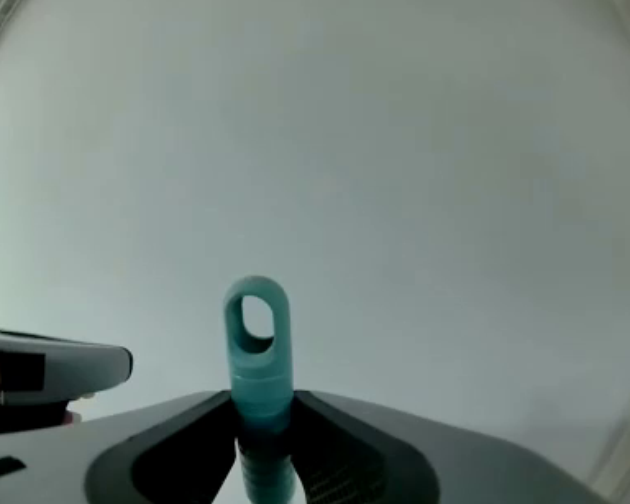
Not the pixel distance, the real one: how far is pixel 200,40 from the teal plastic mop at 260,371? It's about 34.7 cm.
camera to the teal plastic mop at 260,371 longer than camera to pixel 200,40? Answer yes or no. no
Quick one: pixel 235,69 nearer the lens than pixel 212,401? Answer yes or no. no
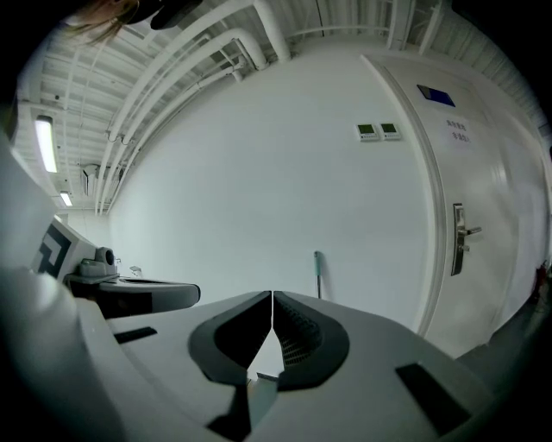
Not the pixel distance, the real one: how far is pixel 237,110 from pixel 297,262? It's about 95.1 cm.
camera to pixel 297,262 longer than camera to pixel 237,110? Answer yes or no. no
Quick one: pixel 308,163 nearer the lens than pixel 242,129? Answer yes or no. yes
